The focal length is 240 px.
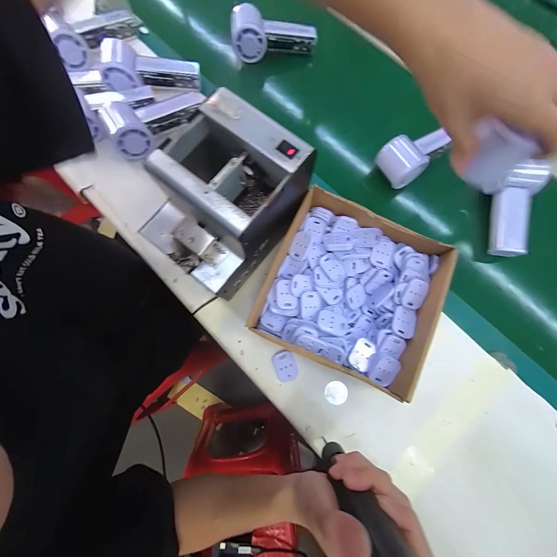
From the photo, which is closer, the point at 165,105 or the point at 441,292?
the point at 441,292

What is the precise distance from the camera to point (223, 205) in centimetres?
21.9

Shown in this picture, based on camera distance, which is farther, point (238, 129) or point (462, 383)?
point (462, 383)

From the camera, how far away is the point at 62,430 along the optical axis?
0.325m

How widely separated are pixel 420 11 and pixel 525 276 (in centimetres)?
78.6

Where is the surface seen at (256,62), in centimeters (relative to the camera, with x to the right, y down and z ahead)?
(-4.2, -41.6, 45.4)

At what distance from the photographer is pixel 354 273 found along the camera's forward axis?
1.072 ft

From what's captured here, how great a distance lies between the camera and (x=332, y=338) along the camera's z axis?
29.9cm

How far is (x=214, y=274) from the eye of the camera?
0.897ft

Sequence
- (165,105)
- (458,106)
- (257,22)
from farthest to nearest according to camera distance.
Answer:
(257,22) > (165,105) > (458,106)

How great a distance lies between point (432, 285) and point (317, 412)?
0.228m

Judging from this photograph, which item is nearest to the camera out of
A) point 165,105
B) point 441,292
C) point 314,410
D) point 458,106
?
point 458,106

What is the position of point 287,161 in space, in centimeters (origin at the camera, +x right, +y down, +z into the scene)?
(0.9, -11.4, 22.9)

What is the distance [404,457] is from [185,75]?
664 mm

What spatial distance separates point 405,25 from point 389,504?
0.334 m

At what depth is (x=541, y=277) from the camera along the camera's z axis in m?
0.619

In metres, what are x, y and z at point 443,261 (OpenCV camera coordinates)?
(0.211, -0.021, 0.300)

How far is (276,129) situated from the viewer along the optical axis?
9.27 inches

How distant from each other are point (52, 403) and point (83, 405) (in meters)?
0.037

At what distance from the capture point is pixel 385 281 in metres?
0.327

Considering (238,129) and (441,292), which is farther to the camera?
(441,292)

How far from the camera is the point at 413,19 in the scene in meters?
0.151

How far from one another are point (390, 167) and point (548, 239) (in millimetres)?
597
